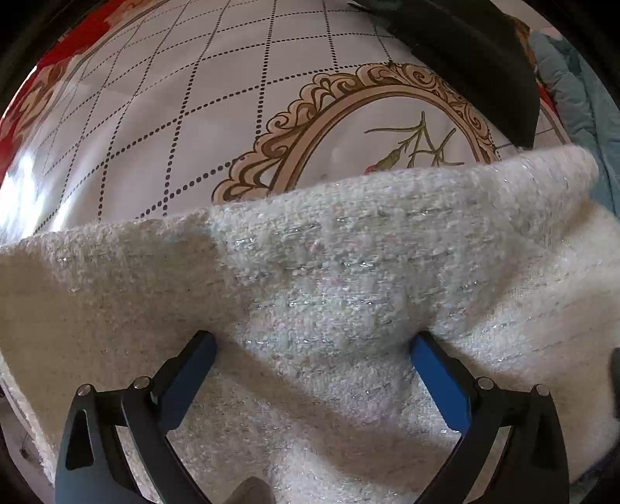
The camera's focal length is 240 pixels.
Find the ornate oval medallion. Give the pixel, then the depth in meters. Answer in JSON. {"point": [388, 113], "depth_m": 0.123}
Any white tweed garment in view? Answer in JSON. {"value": true}
Estimate the distance between the camera and the spot at (182, 302). (in meters) Answer in JSON. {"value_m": 0.100}
Work out how far the spot at (430, 287) is from the camera's viewpoint. (in meters) Answer in JSON. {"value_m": 0.101}
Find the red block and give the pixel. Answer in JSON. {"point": null}
